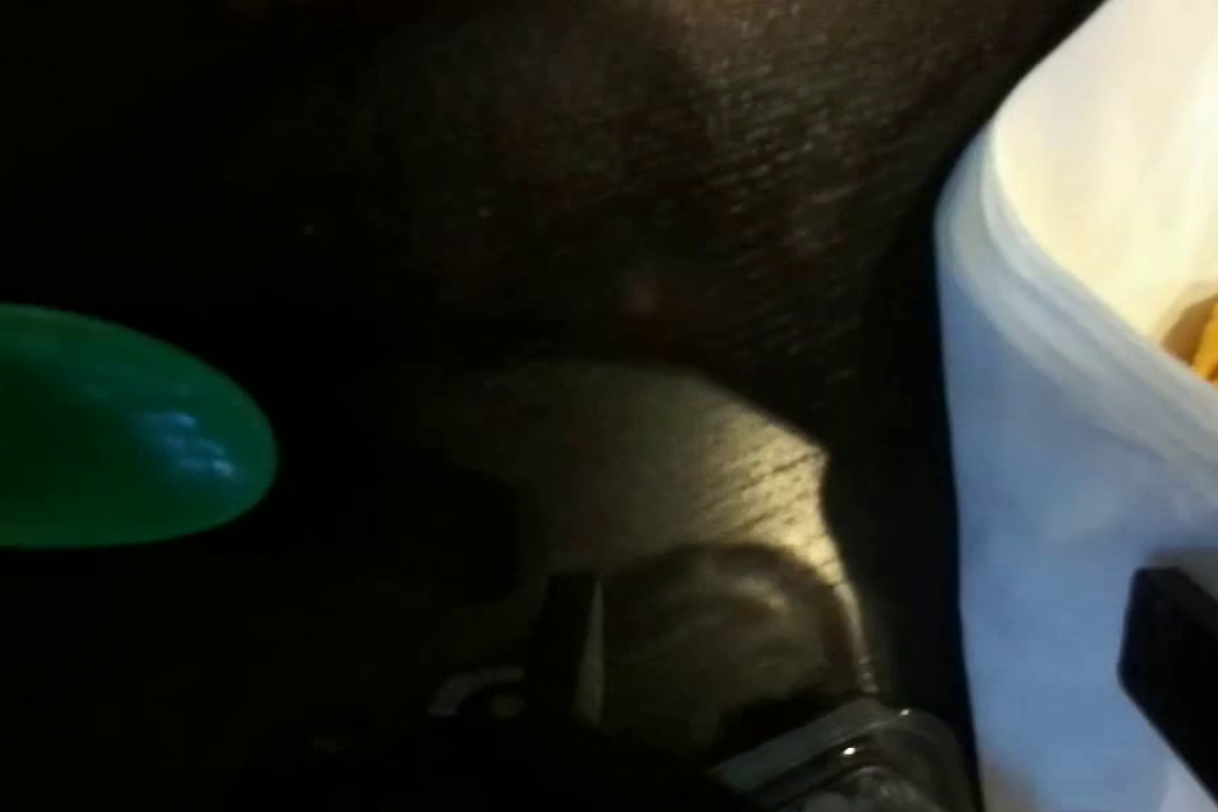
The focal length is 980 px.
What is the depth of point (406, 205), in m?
0.140
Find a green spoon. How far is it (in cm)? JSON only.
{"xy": [32, 429], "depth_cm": 12.0}
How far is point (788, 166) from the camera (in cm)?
15.8
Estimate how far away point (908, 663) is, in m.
0.213
